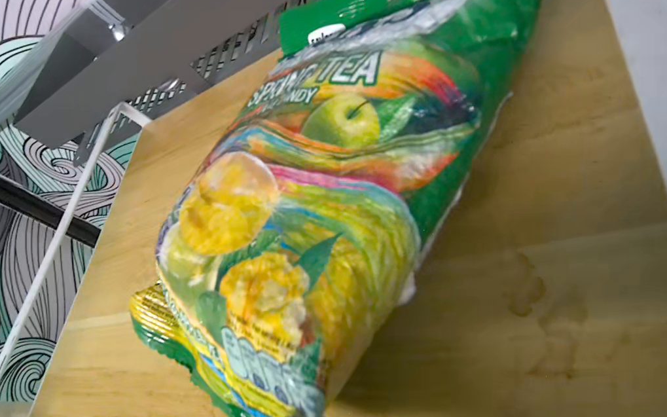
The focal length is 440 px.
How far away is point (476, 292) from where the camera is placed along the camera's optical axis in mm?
118

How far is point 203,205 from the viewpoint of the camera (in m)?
0.12

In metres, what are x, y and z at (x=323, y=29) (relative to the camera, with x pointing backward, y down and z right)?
(-0.156, -0.060, -0.004)

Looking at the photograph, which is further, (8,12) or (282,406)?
(8,12)

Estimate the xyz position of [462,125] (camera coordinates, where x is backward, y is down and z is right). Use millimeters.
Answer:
(-106, -18, 30)

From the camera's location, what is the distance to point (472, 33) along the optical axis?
11.5cm

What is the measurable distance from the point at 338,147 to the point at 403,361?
0.06 meters

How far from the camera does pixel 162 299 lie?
153mm

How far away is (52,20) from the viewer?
456 millimetres

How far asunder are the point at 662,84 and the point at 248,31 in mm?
210

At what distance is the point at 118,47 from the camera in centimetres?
26.3

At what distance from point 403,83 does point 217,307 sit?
0.07 meters

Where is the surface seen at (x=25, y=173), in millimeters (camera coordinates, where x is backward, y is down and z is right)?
(-739, -59, -544)

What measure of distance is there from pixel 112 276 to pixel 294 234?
0.18 m

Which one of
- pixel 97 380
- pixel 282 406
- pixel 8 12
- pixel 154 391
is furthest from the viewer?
pixel 8 12

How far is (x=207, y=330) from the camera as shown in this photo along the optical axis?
105 mm

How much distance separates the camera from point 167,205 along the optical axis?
0.24 m

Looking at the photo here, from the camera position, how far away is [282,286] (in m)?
0.09

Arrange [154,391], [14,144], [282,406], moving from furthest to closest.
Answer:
[14,144] → [154,391] → [282,406]

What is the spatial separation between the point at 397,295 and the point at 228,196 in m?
0.05

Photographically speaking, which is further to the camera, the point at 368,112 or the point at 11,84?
the point at 11,84

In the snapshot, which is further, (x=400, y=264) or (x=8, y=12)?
(x=8, y=12)

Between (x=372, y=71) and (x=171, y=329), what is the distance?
0.330 feet
